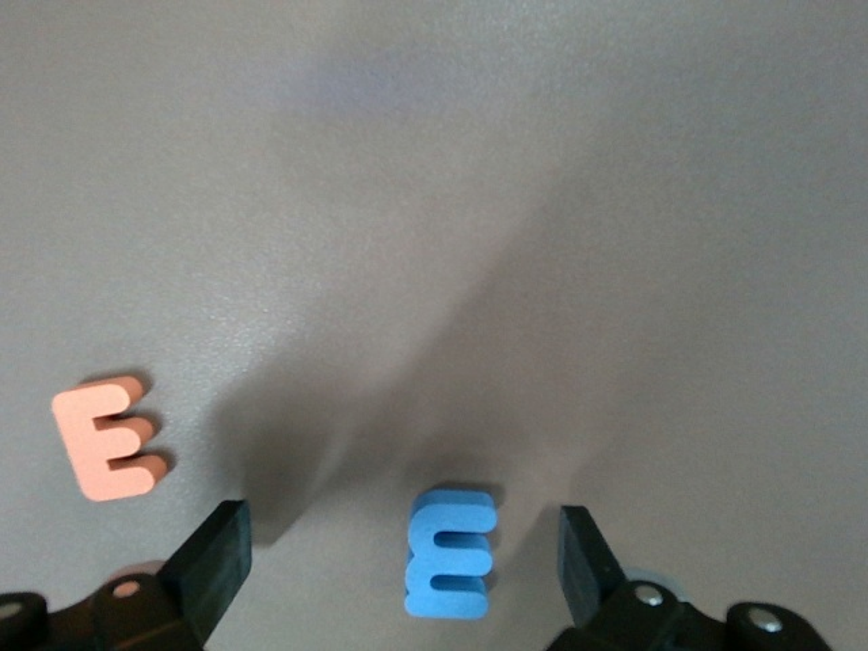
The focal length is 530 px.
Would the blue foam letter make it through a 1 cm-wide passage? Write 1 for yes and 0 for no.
0
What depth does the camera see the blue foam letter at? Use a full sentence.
The distance between the lens and the blue foam letter is 14.6 cm.
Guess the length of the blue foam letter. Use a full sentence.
The length of the blue foam letter is about 3.8 cm.
